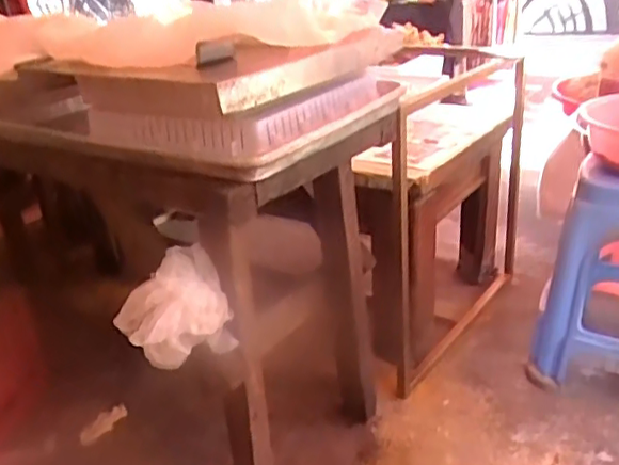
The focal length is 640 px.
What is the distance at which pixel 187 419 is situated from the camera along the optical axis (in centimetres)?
129.8

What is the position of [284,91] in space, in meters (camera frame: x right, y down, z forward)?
(-0.032, -0.182, 0.831)

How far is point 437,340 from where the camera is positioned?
1.486m

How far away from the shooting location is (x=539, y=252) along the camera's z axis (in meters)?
2.231

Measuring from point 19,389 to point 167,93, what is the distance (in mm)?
903

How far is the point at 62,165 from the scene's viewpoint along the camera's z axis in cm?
95.4

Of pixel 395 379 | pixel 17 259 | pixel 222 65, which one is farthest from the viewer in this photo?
pixel 17 259

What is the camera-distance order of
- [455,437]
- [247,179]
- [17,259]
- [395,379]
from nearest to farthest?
[247,179] → [455,437] → [395,379] → [17,259]

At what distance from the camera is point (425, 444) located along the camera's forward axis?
3.785 feet

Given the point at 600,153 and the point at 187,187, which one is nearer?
the point at 187,187

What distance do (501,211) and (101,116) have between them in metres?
1.387

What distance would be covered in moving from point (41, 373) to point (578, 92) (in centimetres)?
205.0

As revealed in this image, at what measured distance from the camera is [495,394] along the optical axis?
1.266 meters

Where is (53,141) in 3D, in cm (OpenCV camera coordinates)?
(-37.0, -13.2, 93.3)

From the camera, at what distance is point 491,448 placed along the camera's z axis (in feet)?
3.783

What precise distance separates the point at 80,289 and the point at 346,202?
1.135m

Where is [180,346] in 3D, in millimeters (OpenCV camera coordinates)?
(-171, 151, 856)

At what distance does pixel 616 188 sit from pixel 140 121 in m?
0.836

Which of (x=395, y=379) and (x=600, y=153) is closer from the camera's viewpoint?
(x=600, y=153)

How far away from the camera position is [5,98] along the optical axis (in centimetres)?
107.9

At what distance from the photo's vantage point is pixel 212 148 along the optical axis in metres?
0.843

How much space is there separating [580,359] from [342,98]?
0.712 metres

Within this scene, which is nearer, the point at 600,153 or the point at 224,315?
the point at 224,315
